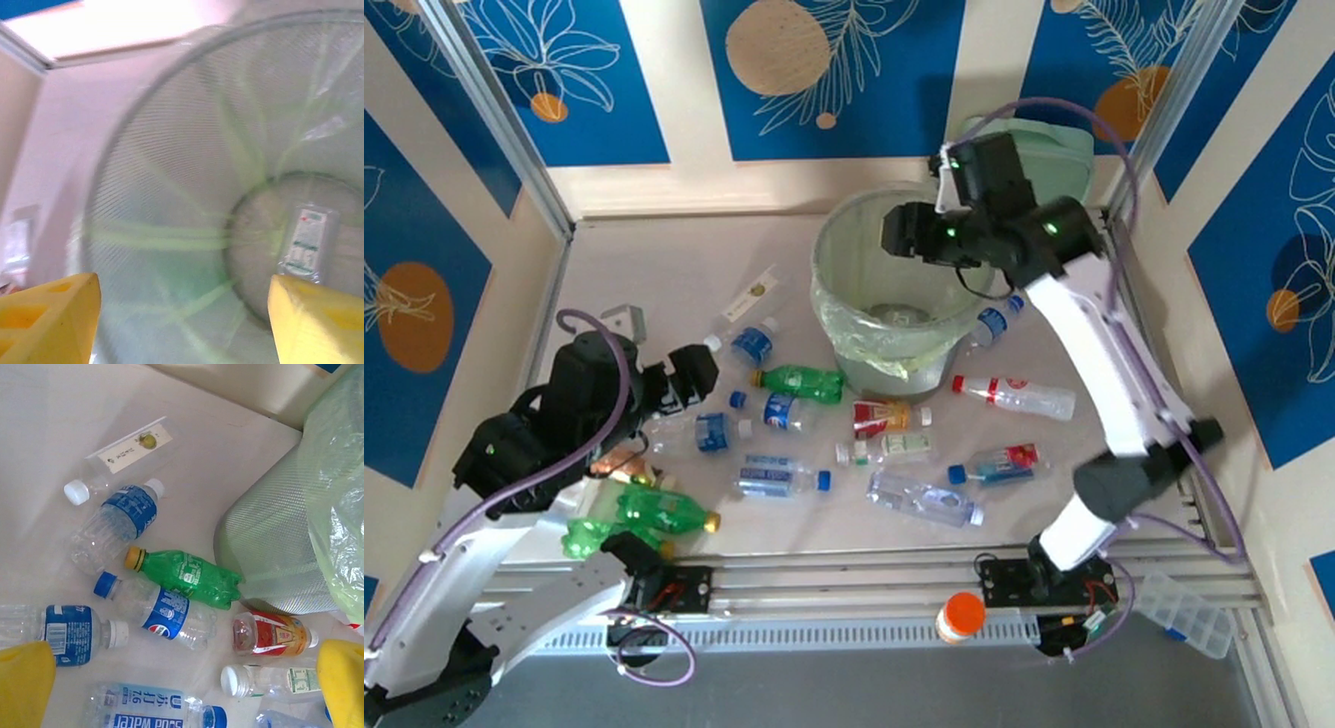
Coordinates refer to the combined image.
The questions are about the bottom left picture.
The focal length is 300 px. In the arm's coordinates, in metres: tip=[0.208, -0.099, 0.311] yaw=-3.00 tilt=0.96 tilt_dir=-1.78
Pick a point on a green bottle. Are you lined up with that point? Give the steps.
Green bottle: at (186, 577)
Spot straight below the gripper: (68, 674)
Gap right in the picture ≈ 0.120 m
Gap up in the picture ≈ 0.113 m
Picture right, in the arm's axes = (cos(yaw), sin(yaw)) = (cos(-3.00), sin(-3.00)) = (-0.990, -0.141)
Picture up, in the arm's axes = (-sin(yaw), cos(yaw)) = (0.141, -0.990)
Move = gap right × picture right + gap up × picture up = 0.120 × (-0.990, -0.141) + 0.113 × (0.141, -0.990) = (-0.103, -0.129) m
Target = tip + move = (0.208, -0.099) + (-0.103, -0.129) = (0.105, -0.228) m
Length of the move = √((-0.103)² + (-0.129)²) = 0.165 m
Lined up (within 0.02 m)? 0.165 ≥ 0.02, so no
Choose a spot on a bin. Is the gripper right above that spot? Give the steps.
Bin: at (272, 551)
Spot straight below the gripper: (68, 674)
Gap right in the picture ≈ 0.205 m
Gap up in the picture ≈ 0.137 m
Picture right, in the arm's axes = (cos(yaw), sin(yaw)) = (cos(-3.00), sin(-3.00)) = (-0.990, -0.141)
Picture up, in the arm's axes = (-sin(yaw), cos(yaw)) = (0.141, -0.990)
Move = gap right × picture right + gap up × picture up = 0.205 × (-0.990, -0.141) + 0.137 × (0.141, -0.990) = (-0.184, -0.165) m
Target = tip + move = (0.208, -0.099) + (-0.184, -0.165) = (0.024, -0.264) m
Length of the move = √((-0.184)² + (-0.165)²) = 0.247 m
Lined up (within 0.02 m)? 0.247 ≥ 0.02, so no
